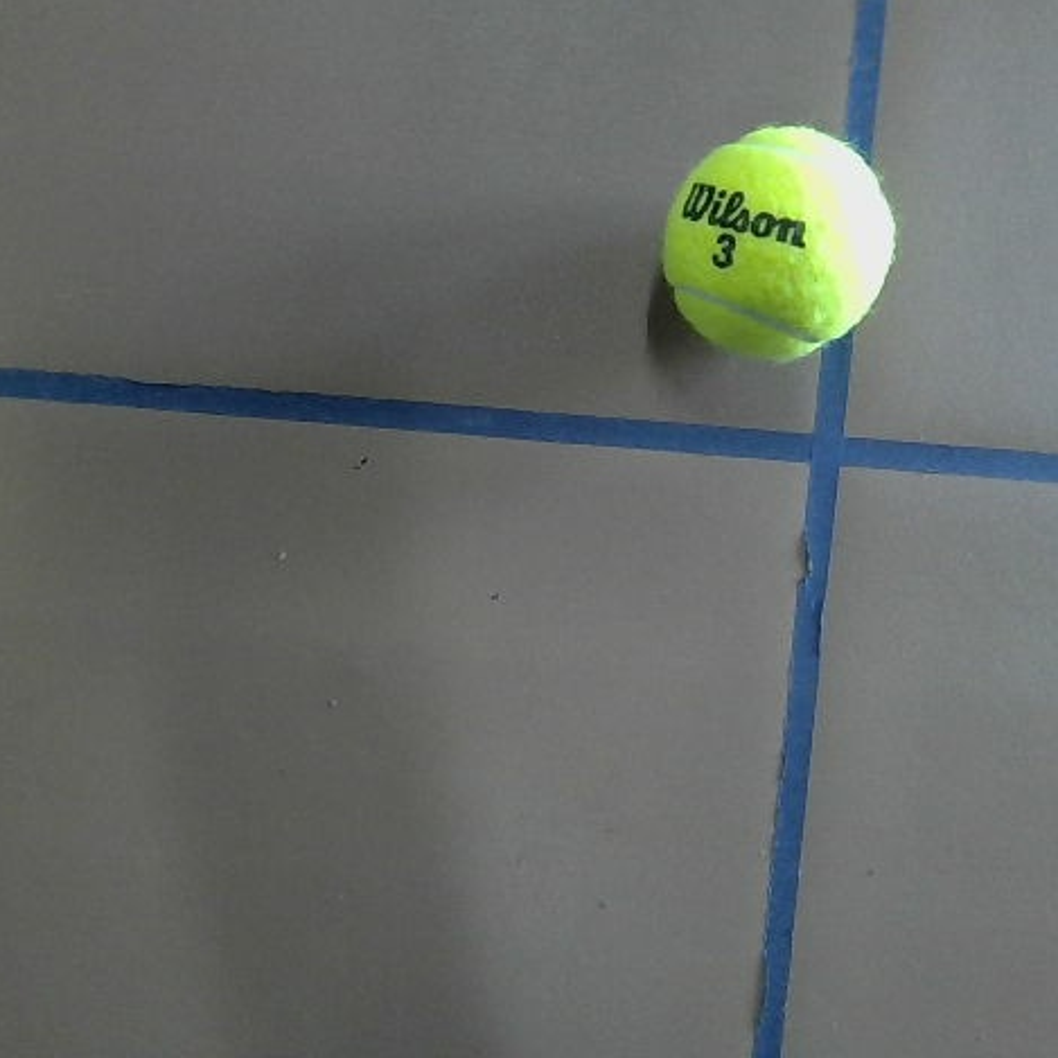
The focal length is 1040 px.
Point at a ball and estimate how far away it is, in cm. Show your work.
Location: (777, 244)
Endpoints: (672, 289), (886, 198)
Span in pixels = sqrt((886 - 672)**2 + (289 - 198)**2) = 233 px
True span ~ 6.5 cm
Distance from the camera = focal length * true span / span in pixels = 1040 * 6.5 / 233 = 29.0 cm
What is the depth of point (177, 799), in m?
0.363
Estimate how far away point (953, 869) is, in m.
0.366
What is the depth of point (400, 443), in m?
0.358
